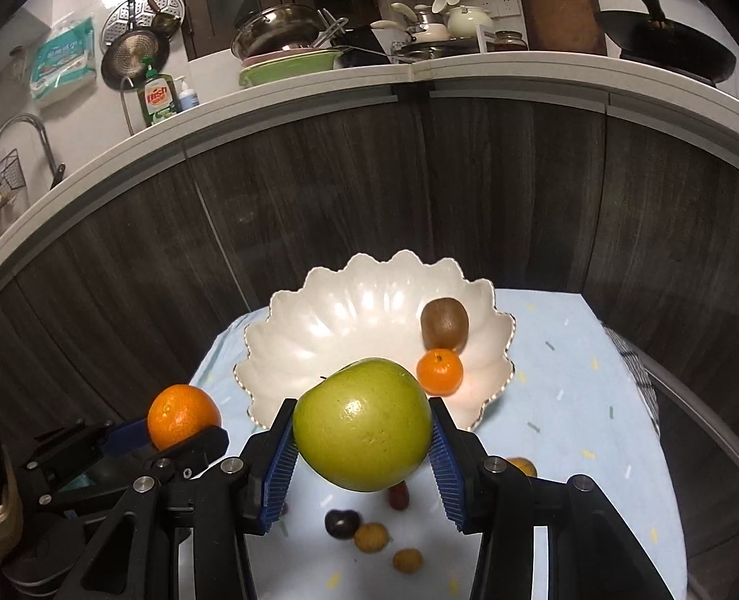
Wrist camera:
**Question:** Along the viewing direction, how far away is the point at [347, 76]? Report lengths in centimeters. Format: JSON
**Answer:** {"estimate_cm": 43.0}

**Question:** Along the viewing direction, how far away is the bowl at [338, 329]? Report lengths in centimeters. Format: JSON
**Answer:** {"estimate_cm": 40.0}

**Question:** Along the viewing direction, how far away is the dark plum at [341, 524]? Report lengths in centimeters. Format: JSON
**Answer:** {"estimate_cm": 19.9}

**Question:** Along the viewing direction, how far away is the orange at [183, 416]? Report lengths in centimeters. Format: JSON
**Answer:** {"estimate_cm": 13.2}

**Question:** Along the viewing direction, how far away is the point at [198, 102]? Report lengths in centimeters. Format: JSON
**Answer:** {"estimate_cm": 68.8}

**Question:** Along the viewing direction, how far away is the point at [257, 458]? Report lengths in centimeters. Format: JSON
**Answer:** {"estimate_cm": 7.3}

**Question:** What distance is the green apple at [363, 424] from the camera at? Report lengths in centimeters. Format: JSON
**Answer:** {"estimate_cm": 8.2}

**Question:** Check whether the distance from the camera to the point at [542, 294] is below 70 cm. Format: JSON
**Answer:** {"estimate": true}

